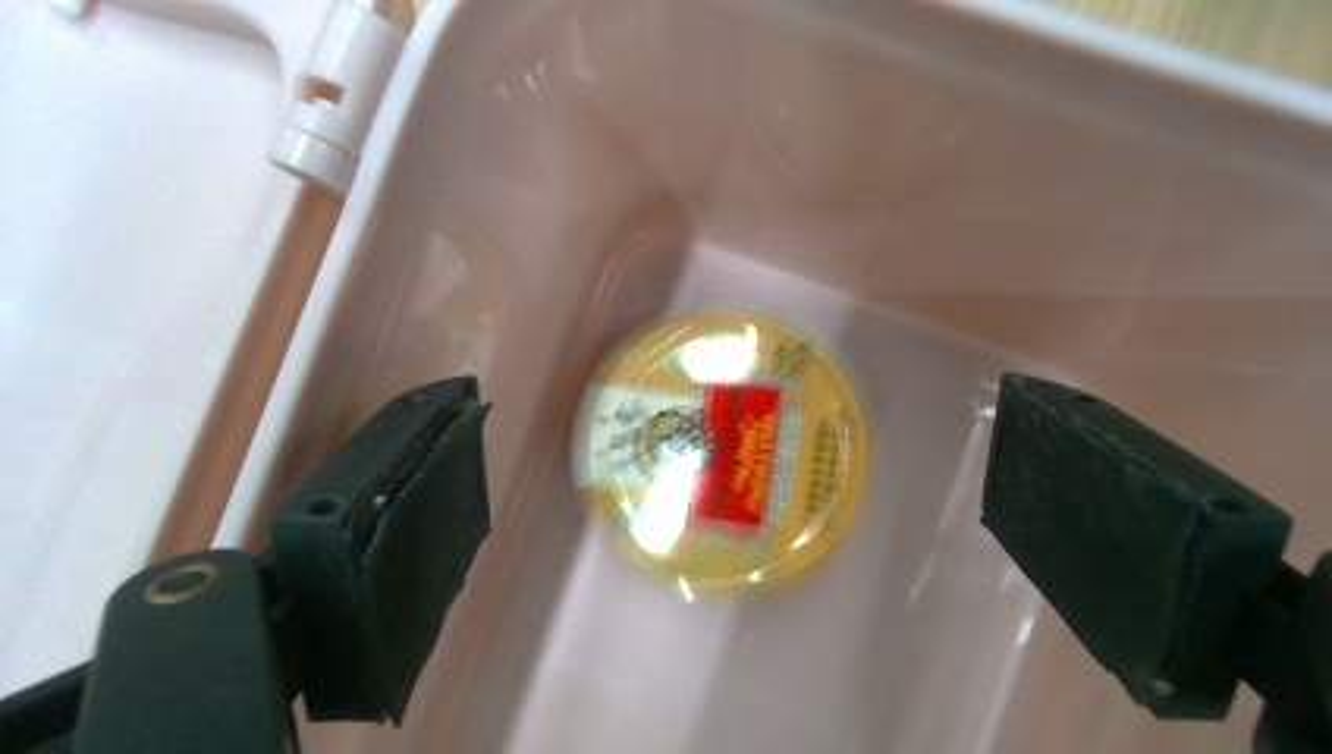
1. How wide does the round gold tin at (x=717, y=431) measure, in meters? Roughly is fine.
0.06 meters
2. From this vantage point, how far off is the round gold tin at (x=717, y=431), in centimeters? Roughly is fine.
17 centimeters
